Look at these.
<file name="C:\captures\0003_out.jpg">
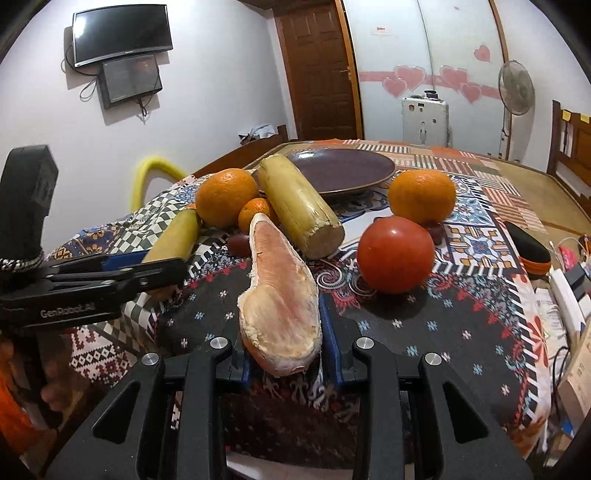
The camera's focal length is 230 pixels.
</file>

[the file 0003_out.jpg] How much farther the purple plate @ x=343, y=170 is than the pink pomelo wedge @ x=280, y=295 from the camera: 200 mm.
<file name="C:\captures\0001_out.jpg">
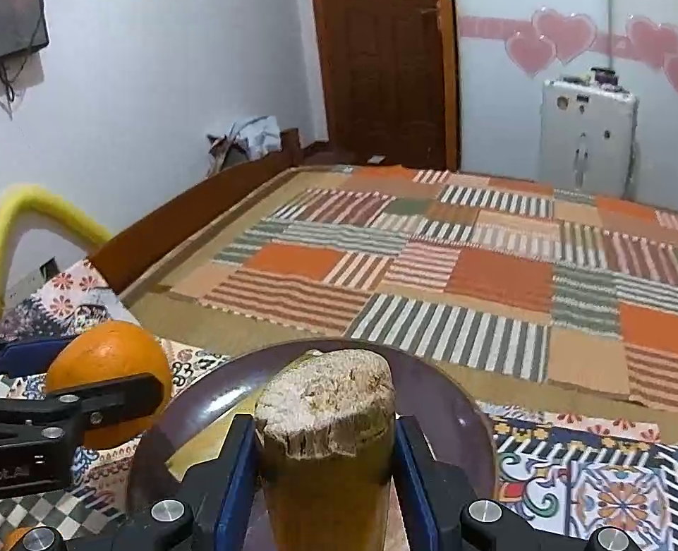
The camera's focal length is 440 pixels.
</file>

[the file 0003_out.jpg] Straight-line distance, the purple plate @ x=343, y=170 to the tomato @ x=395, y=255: 217 mm.
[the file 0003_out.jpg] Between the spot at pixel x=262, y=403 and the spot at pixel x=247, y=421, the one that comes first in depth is the spot at pixel x=262, y=403.
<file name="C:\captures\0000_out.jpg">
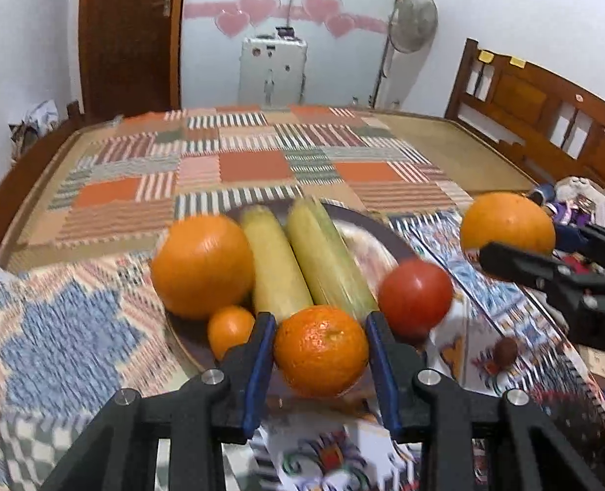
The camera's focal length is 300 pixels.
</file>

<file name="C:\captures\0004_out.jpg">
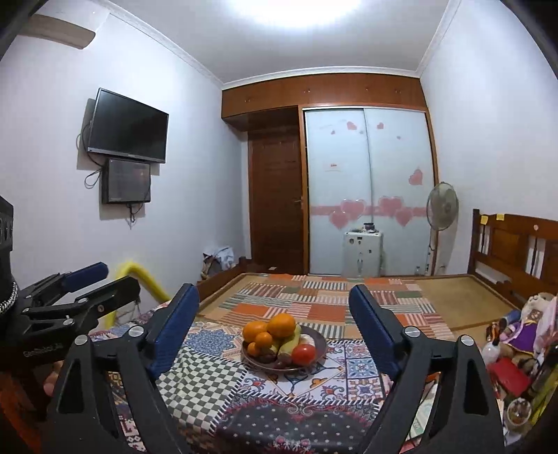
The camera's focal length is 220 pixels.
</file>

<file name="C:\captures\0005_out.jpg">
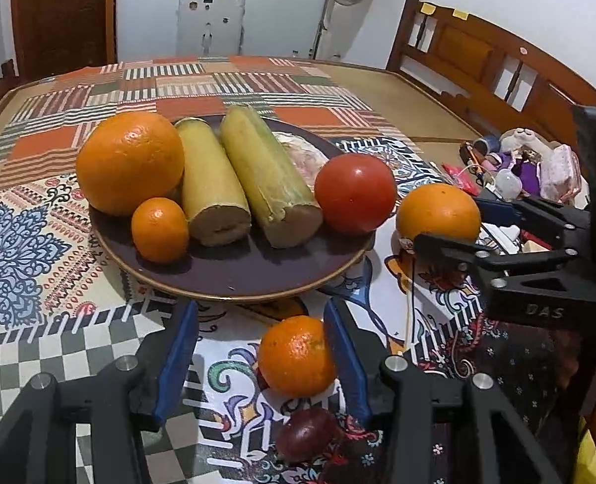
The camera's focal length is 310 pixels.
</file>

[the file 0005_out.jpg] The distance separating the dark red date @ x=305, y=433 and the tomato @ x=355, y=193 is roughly 118 mm.
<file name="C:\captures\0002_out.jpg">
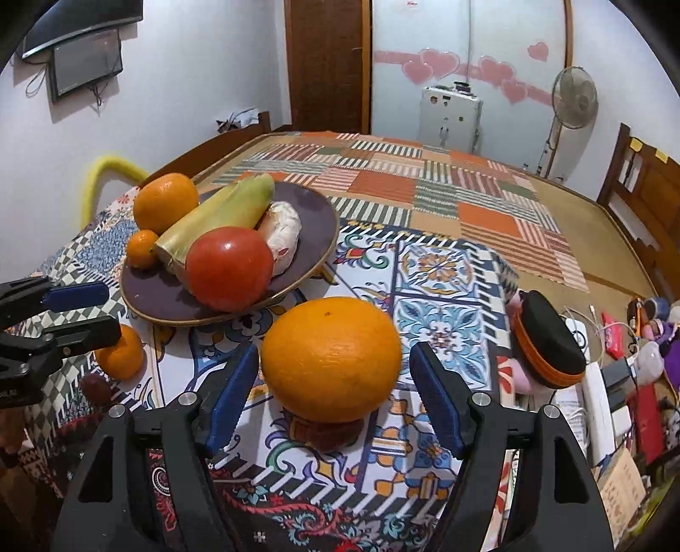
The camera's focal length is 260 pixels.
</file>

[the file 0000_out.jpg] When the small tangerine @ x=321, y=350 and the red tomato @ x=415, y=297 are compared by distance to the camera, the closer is the small tangerine.
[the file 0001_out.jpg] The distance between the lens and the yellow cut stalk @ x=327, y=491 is 95 mm.
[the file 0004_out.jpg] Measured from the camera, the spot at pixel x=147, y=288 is 1431 mm away.
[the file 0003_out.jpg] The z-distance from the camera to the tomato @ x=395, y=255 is 114 mm.
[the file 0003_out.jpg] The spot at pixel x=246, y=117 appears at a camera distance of 1954 mm.
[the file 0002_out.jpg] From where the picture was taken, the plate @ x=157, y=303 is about 157 mm away.
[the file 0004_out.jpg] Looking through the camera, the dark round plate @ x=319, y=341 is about 458 mm away.
